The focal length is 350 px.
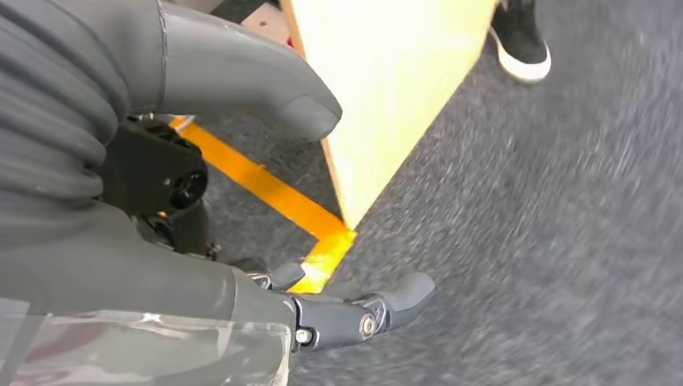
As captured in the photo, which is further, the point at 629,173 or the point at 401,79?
the point at 629,173

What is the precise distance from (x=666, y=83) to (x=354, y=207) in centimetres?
79.0

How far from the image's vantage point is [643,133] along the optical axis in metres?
0.75

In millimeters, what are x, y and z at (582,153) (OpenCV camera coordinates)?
(526, -95, 745)

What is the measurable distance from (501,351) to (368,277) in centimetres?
26.7

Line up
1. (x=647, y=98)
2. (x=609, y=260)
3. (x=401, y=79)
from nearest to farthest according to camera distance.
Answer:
(x=401, y=79) < (x=609, y=260) < (x=647, y=98)

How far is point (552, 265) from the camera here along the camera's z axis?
2.154 feet

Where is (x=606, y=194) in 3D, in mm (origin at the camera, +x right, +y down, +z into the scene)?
(544, -7, 701)

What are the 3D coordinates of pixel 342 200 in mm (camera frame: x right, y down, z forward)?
(4, 5, 610)

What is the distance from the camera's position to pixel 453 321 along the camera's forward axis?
638 mm

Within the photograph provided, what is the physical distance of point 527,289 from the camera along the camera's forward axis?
64.4 centimetres

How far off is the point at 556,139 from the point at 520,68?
0.20m

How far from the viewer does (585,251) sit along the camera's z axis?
65.9 centimetres

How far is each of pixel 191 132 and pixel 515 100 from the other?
31.60 inches

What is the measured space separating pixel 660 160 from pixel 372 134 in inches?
25.07

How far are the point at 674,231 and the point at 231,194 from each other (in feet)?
2.96

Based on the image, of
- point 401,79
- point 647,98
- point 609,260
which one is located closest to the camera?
point 401,79

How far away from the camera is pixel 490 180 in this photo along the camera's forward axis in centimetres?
74.7

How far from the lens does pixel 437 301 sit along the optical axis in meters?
0.66

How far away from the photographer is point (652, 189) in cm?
69.3

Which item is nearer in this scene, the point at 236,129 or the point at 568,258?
the point at 568,258

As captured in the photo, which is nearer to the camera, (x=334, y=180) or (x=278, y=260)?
(x=334, y=180)

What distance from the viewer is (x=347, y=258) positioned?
0.71m
